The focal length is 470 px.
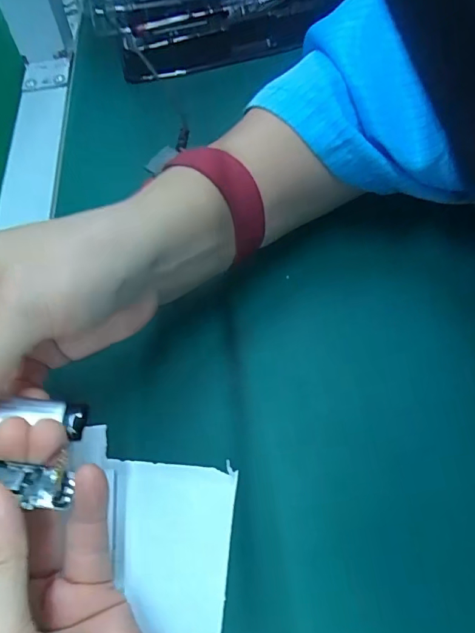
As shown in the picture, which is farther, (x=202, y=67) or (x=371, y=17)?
(x=202, y=67)

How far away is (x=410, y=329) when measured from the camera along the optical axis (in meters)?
0.276

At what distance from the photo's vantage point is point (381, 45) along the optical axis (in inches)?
9.74

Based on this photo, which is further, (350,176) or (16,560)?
(350,176)

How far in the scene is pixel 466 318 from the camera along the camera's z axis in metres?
0.270

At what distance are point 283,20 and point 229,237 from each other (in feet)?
0.844

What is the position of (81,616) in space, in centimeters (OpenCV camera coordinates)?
(-5.5, 10.7, 15.5)

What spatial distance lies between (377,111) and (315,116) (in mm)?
34

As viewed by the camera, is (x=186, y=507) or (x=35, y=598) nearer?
(x=35, y=598)

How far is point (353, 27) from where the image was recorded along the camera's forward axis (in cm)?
25.5

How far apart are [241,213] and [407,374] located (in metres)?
0.127

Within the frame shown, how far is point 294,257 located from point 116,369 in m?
0.120

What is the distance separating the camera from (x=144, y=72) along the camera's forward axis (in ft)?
1.318

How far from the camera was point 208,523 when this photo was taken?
8.06 inches

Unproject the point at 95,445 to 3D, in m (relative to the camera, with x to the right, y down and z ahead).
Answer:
(-0.070, 0.064, 0.225)

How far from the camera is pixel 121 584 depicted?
19.1 centimetres

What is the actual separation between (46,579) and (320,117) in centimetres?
23.3

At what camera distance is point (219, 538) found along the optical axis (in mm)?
201

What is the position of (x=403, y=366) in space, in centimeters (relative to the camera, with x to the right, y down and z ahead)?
(9.2, 3.0, 27.1)

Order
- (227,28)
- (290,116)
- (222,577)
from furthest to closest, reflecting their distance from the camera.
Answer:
(227,28), (290,116), (222,577)

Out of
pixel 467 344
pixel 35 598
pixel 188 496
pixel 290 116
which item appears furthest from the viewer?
pixel 467 344

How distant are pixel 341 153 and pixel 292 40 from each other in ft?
0.693

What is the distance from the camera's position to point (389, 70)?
0.817ft
